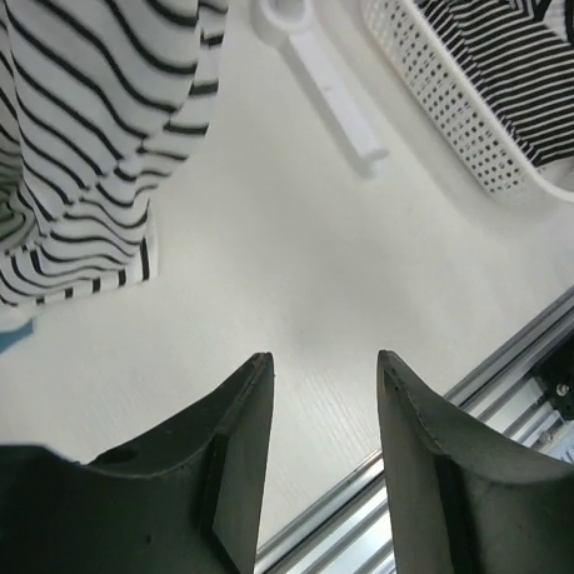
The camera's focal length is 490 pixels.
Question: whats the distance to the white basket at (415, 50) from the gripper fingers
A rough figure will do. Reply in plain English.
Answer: The distance from the fingertips to the white basket at (415, 50) is 44 cm.

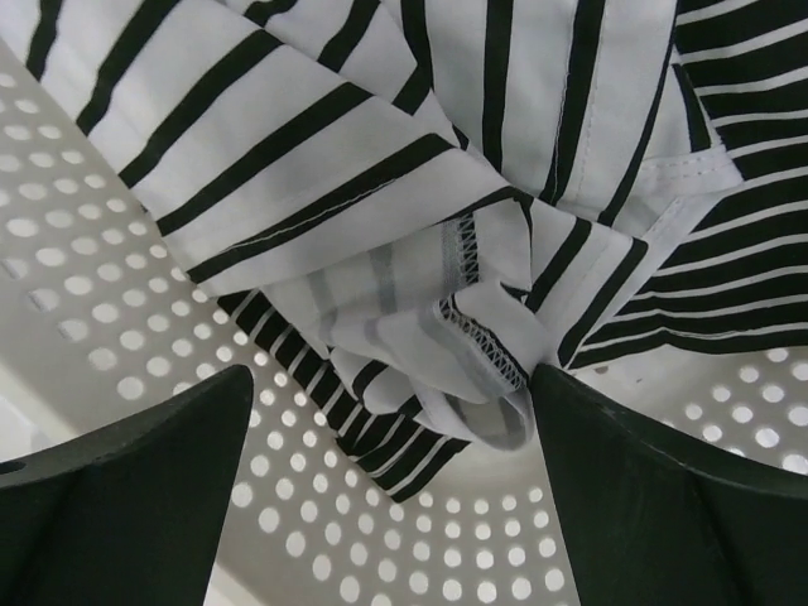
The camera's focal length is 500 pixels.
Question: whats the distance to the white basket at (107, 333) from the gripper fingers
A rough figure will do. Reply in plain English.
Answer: The distance from the fingertips to the white basket at (107, 333) is 9 cm.

